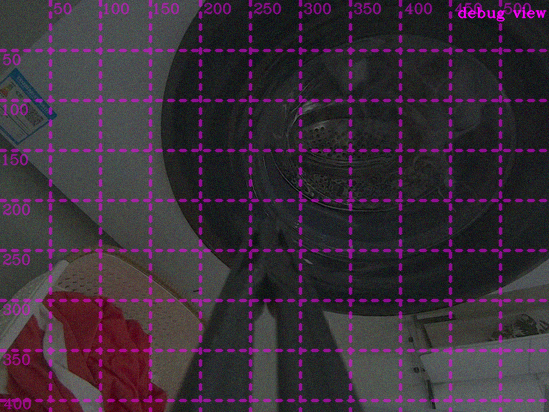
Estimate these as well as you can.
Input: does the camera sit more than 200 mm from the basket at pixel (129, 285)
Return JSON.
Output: {"answer": true}
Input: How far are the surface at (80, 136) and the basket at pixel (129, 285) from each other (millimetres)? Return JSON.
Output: {"answer_mm": 241}
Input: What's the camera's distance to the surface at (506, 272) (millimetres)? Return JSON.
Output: {"answer_mm": 413}
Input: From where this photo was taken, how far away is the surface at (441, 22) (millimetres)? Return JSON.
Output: {"answer_mm": 287}
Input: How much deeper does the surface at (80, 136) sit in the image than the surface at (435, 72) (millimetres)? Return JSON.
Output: {"answer_mm": 96}
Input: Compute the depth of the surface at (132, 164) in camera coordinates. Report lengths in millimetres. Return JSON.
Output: {"answer_mm": 448}
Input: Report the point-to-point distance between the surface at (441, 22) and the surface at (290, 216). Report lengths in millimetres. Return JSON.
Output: {"answer_mm": 287}
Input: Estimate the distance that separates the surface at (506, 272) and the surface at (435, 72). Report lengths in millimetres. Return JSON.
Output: {"answer_mm": 283}
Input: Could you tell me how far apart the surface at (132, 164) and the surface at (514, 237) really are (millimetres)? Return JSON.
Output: {"answer_mm": 527}
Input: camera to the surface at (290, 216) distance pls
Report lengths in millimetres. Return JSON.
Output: {"answer_mm": 464}
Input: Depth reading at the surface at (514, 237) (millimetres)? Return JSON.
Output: {"answer_mm": 390}
